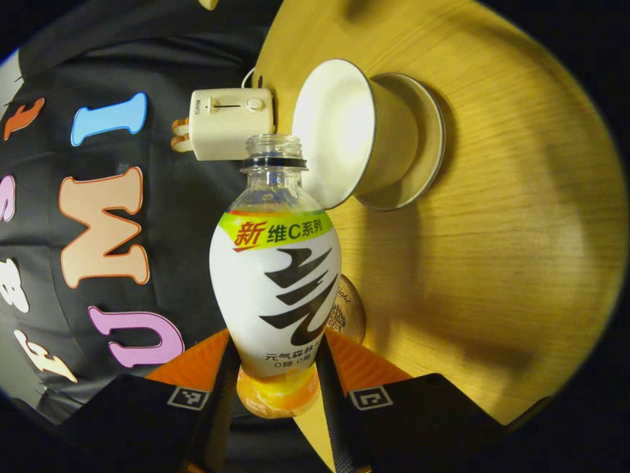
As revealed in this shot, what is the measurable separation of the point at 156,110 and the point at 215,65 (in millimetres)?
269

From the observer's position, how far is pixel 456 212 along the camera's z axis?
0.114 m

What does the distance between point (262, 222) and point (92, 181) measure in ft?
2.507

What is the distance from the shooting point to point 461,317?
0.362 feet

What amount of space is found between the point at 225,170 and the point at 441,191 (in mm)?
605

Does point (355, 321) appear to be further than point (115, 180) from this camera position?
No

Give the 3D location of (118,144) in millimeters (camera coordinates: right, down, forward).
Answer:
(-582, -324, 475)

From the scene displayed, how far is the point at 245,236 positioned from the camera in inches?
3.18

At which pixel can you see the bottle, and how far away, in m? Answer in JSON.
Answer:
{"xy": [277, 281], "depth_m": 0.079}

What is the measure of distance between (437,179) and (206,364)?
16.4cm

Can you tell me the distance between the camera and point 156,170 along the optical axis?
52.6cm

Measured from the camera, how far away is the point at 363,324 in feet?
0.650

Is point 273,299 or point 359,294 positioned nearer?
point 273,299

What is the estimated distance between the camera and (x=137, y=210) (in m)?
0.524

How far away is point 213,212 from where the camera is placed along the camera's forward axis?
0.609 meters

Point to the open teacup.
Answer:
(345, 130)

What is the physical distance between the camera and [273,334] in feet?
0.283

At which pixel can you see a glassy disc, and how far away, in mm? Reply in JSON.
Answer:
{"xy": [348, 318], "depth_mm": 200}

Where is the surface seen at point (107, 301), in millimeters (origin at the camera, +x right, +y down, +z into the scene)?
(-619, 237, 483)

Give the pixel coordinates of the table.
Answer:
[507,207]

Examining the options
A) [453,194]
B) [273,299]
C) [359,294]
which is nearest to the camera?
[273,299]
